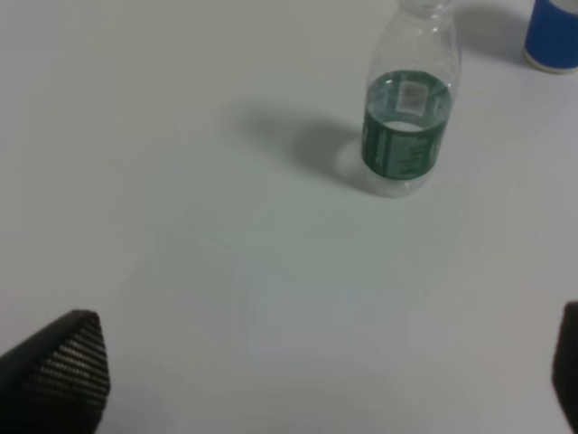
The actual distance between pixel (196, 115) and pixel (496, 43) is close to 0.293 m.
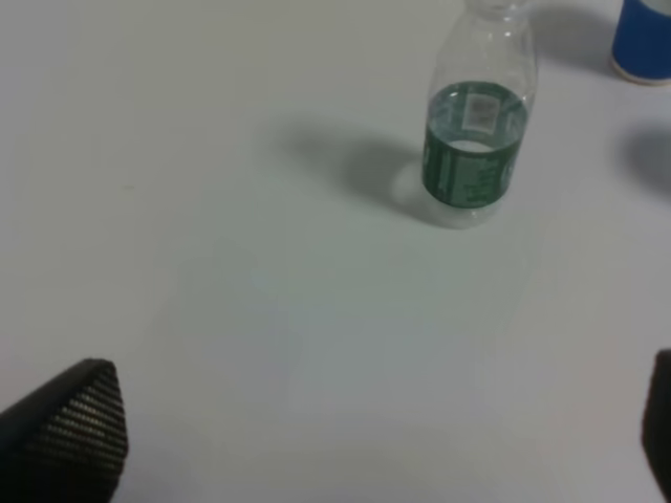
The actual distance between pixel (582, 129) and pixel (626, 420) is close to 0.411 m.
